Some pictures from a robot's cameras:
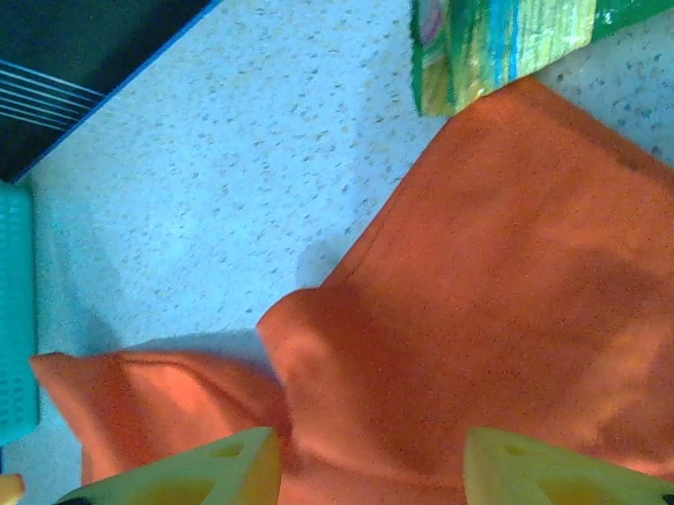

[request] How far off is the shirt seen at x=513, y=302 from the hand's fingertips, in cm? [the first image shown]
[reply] About 7.6 cm from the shirt seen at x=513, y=302.
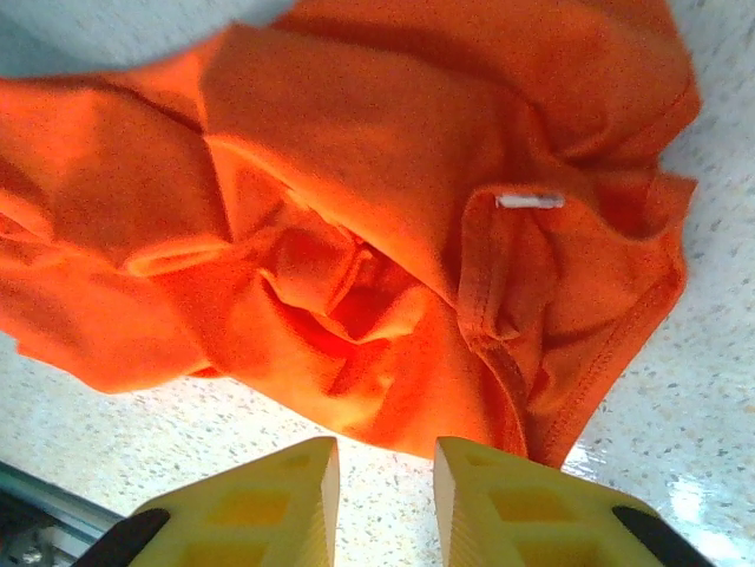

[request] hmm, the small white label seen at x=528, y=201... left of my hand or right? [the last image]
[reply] Right, as far as I can tell.
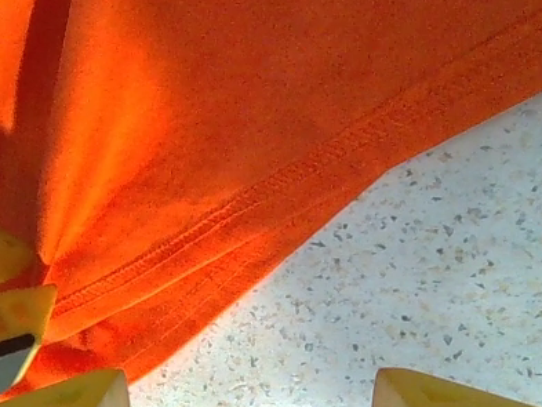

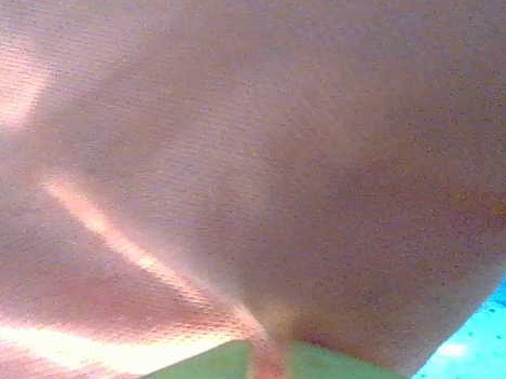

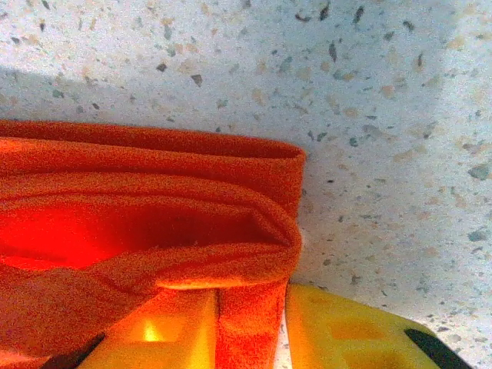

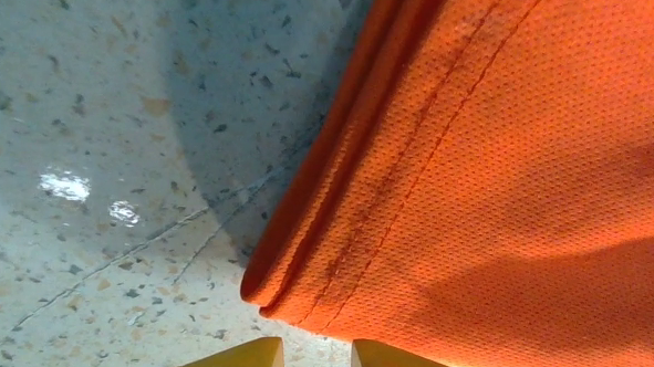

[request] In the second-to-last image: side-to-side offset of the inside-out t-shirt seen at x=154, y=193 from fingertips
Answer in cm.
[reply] Just about 2.4 cm left.
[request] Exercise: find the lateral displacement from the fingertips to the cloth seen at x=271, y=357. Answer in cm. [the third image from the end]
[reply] It comes to 0.1 cm right.
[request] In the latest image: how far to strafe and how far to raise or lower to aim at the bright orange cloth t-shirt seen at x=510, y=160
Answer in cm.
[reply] Jog 4.4 cm right and 3.7 cm up.
